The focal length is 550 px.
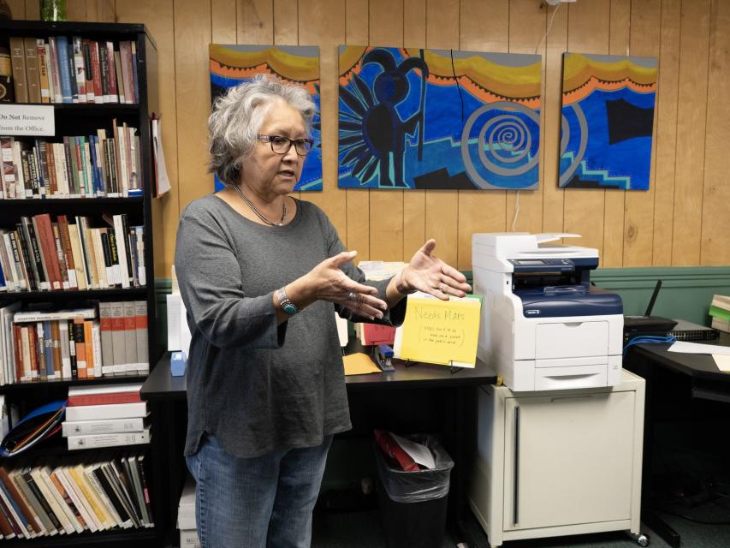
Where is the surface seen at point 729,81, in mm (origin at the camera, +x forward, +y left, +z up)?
(2808, -1821, 961)

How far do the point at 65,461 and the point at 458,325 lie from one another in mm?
1674

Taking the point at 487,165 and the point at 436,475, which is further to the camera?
the point at 487,165

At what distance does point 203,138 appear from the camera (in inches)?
94.3

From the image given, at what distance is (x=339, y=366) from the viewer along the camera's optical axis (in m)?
1.36

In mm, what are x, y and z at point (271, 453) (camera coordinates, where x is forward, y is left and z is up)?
(1257, 214, -411)

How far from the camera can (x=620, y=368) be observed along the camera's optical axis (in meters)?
2.14

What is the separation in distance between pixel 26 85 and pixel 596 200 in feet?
8.30

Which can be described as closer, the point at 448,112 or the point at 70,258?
the point at 70,258

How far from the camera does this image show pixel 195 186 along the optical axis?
2413 millimetres

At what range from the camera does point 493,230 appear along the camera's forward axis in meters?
2.68

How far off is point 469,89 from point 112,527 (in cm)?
242

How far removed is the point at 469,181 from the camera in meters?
2.60

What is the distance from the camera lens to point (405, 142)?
253cm

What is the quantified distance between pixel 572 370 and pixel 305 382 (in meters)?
1.25

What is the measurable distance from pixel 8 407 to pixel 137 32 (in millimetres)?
1558

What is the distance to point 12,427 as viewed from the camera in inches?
85.3

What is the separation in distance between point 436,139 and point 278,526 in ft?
5.91

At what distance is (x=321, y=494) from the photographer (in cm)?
257

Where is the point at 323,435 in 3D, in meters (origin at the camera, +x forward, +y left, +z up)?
(1.33, 0.10, -0.39)
